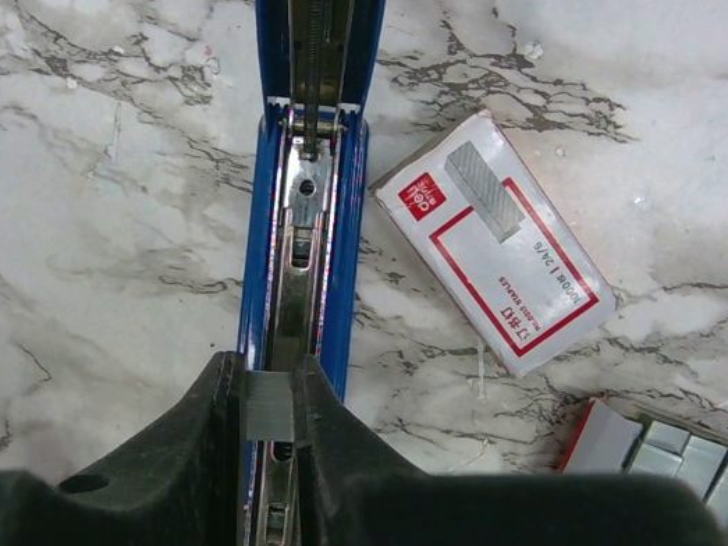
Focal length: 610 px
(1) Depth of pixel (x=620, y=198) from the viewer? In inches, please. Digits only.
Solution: 7.4
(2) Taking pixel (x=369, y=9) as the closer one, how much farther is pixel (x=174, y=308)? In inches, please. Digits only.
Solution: 2.8
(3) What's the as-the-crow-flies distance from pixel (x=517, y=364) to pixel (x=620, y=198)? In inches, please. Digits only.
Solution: 2.3
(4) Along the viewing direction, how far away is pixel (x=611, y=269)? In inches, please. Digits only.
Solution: 7.5
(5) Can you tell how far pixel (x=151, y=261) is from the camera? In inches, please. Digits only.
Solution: 7.2
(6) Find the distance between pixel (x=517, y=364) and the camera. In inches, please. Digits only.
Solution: 6.9
